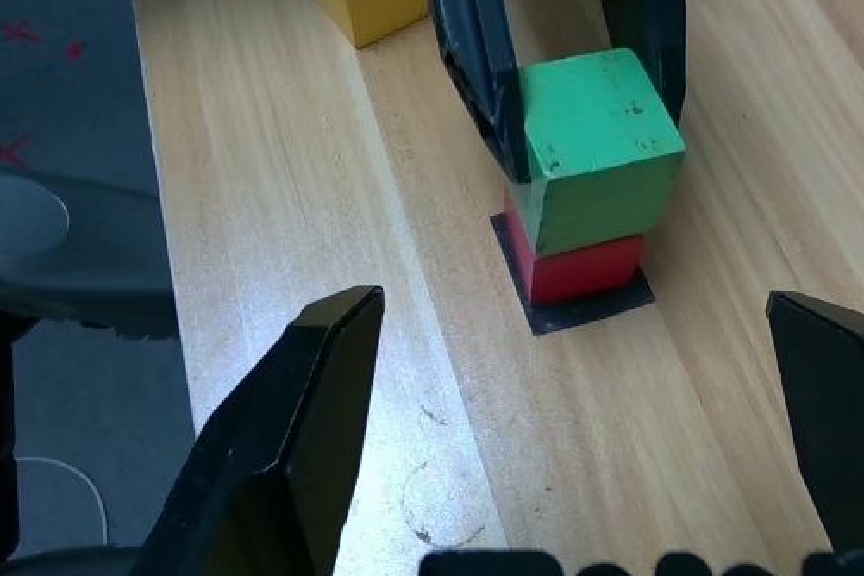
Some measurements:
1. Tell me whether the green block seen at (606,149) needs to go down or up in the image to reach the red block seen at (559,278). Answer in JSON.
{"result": "down"}
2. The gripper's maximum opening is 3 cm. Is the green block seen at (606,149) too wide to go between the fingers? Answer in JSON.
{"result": true}
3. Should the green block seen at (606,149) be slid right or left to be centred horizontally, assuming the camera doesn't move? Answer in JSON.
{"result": "left"}
